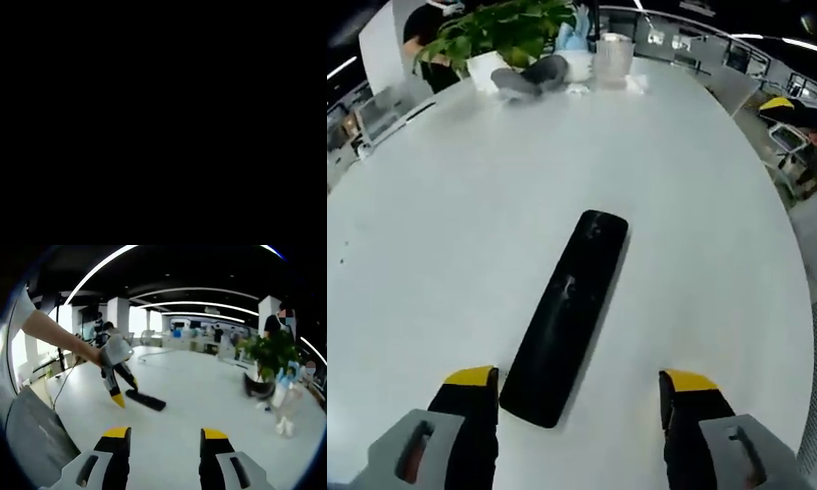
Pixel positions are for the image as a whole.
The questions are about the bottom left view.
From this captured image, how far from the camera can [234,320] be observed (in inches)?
154.31

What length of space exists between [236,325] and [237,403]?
541.9cm

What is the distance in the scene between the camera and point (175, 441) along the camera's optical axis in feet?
0.678

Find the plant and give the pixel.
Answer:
(270, 354)

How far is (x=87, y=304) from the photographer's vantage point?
7.921ft

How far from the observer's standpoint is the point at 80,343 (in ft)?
0.727

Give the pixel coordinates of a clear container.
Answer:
(283, 397)

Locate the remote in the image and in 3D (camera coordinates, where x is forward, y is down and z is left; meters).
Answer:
(147, 399), at (0.331, 0.072, 0.051)

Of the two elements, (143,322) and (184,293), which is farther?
(143,322)

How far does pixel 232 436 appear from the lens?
200 mm

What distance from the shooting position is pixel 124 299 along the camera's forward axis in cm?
288.7

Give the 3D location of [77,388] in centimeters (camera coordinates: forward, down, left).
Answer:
(37.3, 5.5, 38.6)

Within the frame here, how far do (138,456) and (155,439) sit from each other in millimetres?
56

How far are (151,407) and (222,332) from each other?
3309 millimetres

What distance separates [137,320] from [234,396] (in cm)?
491.2

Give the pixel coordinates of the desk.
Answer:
(204,397)

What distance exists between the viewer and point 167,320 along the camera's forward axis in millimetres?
4942

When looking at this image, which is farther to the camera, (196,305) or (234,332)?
(196,305)

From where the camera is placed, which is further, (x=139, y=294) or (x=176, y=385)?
(x=139, y=294)

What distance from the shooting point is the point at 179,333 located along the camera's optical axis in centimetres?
316.0

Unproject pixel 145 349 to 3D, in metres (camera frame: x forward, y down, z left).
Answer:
(1.173, -0.302, 0.205)
